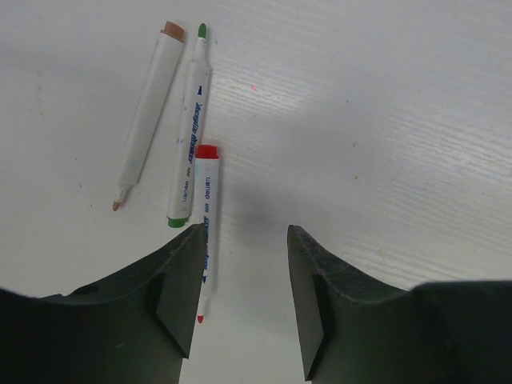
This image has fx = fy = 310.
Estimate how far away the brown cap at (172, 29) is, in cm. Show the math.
Physical span ≈ 1.0 cm
Edges: (165, 26), (183, 35)
Span in the image = √((183 − 165)² + (35 − 26)²) = 20 px
Distance = focal length × physical span / span in the image = 310 × 1.0 / 20 = 15.5 cm
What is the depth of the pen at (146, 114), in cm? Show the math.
Physical span ≈ 11.1 cm
Edges: (114, 210), (176, 25)
Span in the image = √((176 − 114)² + (210 − 25)²) = 195 px
Distance = focal length × physical span / span in the image = 310 × 11.1 / 195 = 17.6 cm
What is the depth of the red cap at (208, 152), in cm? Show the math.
Physical span ≈ 1.2 cm
Edges: (196, 152), (218, 152)
Span in the image = 218 − 196 = 22 px
Distance = focal length × physical span / span in the image = 310 × 1.2 / 22 = 16.9 cm
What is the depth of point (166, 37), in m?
0.162
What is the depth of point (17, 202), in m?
0.206
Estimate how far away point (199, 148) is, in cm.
17.5
